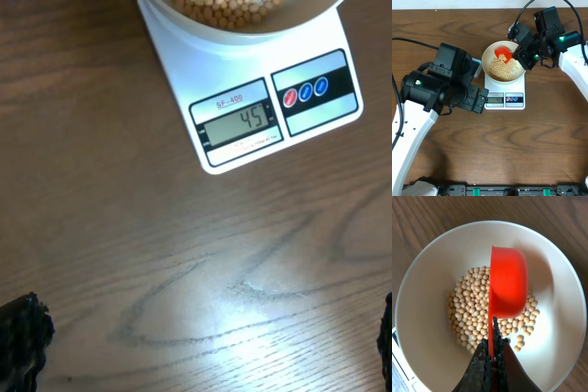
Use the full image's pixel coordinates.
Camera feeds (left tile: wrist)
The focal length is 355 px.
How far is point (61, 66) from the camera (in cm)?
28.9
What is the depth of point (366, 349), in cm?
34.2
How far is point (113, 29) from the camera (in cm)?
29.1
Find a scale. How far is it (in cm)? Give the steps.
Pixel: (276, 109)
Opposite edges: (172, 90), (341, 23)
Size in pixels = √((341 − 172)² + (90 − 23)²) = 182 px
Actual size ≈ 15.1 cm
Distance from the camera = focal length × actual size ÷ size in pixels = 355 × 15.1 ÷ 182 = 29.5 cm
